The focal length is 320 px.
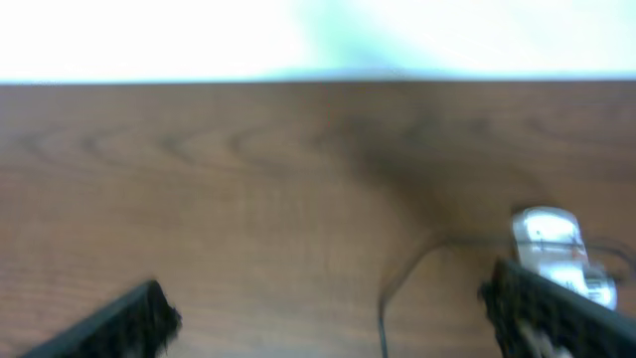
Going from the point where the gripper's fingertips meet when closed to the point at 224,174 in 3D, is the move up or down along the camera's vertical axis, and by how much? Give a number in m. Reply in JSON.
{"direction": "up", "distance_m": 0.039}

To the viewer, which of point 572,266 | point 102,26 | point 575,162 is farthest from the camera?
point 575,162

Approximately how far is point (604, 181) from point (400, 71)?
29.9 cm

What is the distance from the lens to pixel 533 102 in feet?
1.483

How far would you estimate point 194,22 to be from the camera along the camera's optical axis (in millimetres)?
379

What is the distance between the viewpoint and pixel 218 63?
0.442m

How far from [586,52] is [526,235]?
0.262m

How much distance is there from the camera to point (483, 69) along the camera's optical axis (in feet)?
1.475

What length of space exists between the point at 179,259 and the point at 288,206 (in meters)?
0.143

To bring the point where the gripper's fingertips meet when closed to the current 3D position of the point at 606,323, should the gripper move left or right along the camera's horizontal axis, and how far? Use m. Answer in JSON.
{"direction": "right", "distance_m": 0.051}

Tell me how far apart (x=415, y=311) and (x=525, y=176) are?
22.6 centimetres

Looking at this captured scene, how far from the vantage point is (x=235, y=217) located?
397mm

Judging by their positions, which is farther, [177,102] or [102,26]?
[177,102]

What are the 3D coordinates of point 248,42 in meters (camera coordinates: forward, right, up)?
(0.409, -0.084, 0.172)

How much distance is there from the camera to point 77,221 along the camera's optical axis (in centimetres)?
39.6

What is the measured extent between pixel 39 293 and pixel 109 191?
135 mm

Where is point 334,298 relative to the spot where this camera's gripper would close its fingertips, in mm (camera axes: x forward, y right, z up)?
(269, 22, -102)

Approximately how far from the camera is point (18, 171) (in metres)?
0.419

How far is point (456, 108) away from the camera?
1.473ft

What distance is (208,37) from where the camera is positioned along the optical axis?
40.0cm

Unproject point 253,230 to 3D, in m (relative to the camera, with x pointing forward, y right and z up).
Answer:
(0.391, -0.074, -0.064)

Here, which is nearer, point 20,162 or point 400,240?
point 400,240

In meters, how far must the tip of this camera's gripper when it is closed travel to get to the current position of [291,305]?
0.289

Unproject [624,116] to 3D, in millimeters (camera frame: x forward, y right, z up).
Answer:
(443, 428, 84)

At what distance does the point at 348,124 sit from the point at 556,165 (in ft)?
0.913

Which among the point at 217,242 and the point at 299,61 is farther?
the point at 299,61

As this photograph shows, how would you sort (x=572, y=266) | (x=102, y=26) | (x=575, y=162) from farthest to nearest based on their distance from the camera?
1. (x=575, y=162)
2. (x=102, y=26)
3. (x=572, y=266)
